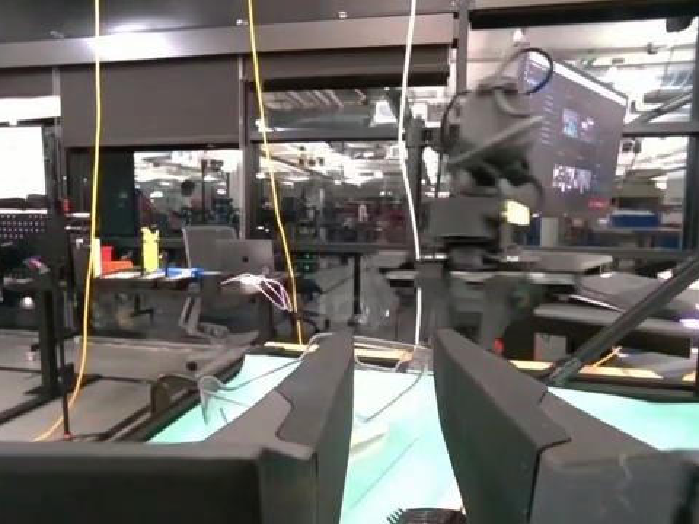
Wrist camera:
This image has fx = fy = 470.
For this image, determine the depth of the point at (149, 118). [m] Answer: 3.574
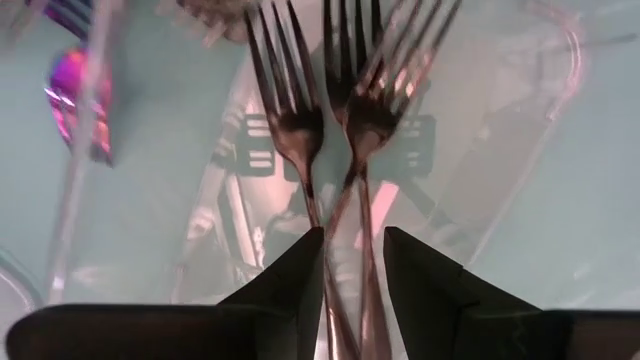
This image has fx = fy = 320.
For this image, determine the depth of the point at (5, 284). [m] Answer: 0.180
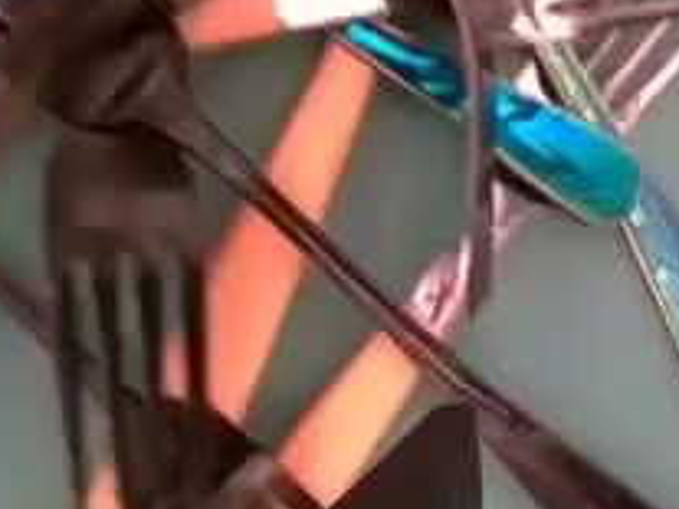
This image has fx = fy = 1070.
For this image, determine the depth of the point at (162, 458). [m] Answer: 0.190
